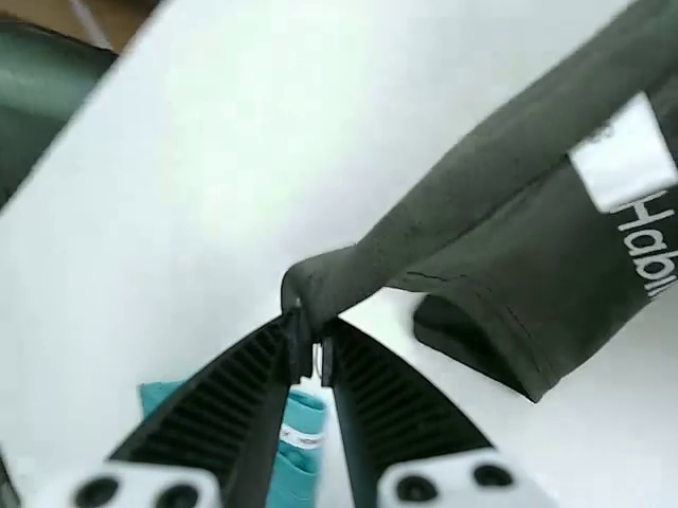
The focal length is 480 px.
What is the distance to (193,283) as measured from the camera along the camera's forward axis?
1.191ft

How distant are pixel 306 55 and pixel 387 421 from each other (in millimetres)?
282

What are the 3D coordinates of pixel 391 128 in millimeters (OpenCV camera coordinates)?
(40, -75, 304)

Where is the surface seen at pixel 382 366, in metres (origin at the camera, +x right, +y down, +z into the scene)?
(0.012, 0.027, 0.108)

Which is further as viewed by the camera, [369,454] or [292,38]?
[292,38]

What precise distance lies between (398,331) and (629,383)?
128mm

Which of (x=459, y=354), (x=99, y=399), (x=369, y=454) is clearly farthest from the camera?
(x=99, y=399)

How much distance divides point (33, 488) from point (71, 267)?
20.8 cm

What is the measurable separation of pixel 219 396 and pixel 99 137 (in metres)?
0.356

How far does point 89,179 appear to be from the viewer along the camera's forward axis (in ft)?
1.293

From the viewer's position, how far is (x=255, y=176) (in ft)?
1.117

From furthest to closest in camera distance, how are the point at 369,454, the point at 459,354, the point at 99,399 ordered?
the point at 99,399, the point at 459,354, the point at 369,454

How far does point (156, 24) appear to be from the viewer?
14.32 inches

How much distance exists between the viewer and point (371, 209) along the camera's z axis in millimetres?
312

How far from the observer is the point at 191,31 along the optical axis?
0.353 m

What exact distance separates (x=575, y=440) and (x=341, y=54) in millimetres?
271

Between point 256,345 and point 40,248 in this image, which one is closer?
point 256,345

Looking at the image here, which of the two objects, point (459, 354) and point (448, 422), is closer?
point (448, 422)

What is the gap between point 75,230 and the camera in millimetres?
402

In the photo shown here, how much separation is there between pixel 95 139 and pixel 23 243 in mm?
121

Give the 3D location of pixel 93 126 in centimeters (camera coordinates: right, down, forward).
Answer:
(-18.9, -9.8, 39.0)

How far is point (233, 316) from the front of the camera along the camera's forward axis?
0.352m

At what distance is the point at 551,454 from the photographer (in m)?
0.276
